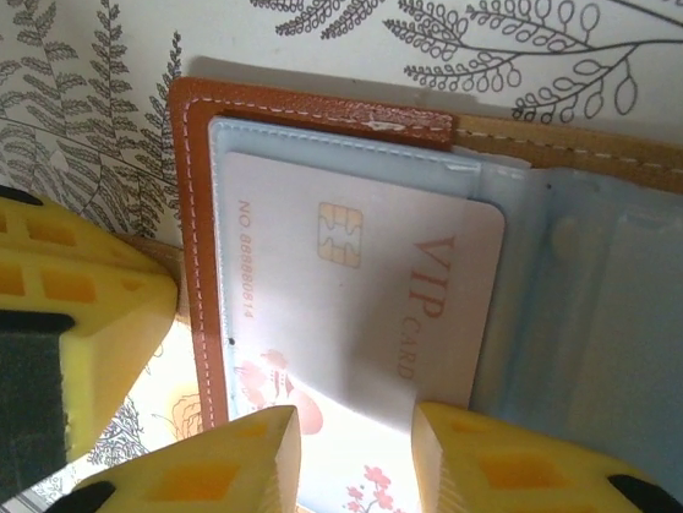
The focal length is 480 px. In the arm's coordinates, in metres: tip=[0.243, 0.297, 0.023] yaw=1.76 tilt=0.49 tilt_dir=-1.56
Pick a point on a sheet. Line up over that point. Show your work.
Sheet: pixel (369, 495)
Where the gripper would land: (373, 406)
Error right in the picture ≈ -0.002 m
Error up in the picture ≈ -0.028 m
Picture right, in the arm's axes = (cos(yaw), sin(yaw)) = (cos(1.76), sin(1.76)) = (-0.188, 0.982)
Picture up, in the arm's axes = (-sin(yaw), cos(yaw)) = (-0.982, -0.188)
Move = error right × picture right + error up × picture up = -0.002 × (-0.188, 0.982) + (-0.028) × (-0.982, -0.188) = (0.028, 0.003) m
New position = tip + move = (0.243, 0.297) + (0.028, 0.003) = (0.271, 0.300) m
Distance to move = √(0.028² + 0.003²) = 0.028 m
Lined up to begin with (within 0.02 m)? 0.028 ≥ 0.02, so no
